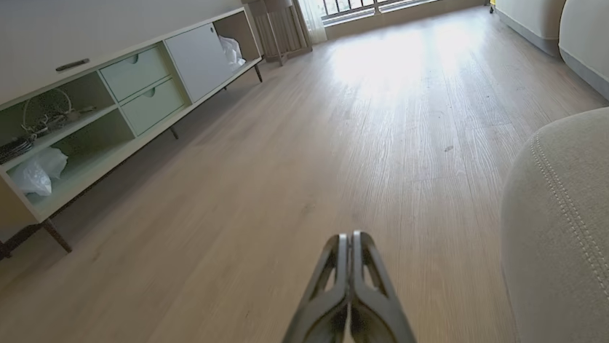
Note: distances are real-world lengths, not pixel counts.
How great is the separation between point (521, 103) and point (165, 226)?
128.7cm

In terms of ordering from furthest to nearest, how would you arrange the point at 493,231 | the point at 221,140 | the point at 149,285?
the point at 221,140 > the point at 149,285 > the point at 493,231

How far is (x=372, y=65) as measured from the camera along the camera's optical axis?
223.9 centimetres

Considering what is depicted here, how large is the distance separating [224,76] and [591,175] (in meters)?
2.089

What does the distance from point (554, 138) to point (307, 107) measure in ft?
5.048

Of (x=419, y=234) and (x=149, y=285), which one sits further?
(x=149, y=285)

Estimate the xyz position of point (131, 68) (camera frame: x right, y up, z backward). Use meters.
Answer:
(-0.707, 0.421, -1.595)

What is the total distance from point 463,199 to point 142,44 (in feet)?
4.648

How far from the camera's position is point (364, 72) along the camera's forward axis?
215.0cm

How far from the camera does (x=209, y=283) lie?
910 mm

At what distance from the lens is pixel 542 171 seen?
37.7 centimetres

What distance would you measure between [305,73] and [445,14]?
1.392 meters

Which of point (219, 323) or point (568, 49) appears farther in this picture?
point (568, 49)

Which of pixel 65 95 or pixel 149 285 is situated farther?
pixel 65 95

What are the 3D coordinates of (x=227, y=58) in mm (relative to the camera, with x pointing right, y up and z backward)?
(-453, 673, -2267)

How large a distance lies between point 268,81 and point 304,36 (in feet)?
2.700

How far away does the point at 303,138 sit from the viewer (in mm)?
1538

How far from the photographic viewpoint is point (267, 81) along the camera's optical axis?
2.666 meters

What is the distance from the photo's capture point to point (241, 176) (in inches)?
54.84

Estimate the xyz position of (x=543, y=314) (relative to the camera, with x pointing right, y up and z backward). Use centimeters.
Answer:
(23.1, -13.9, -32.0)

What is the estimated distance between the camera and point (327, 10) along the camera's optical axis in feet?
11.333

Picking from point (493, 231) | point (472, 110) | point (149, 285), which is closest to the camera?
point (493, 231)

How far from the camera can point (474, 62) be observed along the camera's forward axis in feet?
5.666
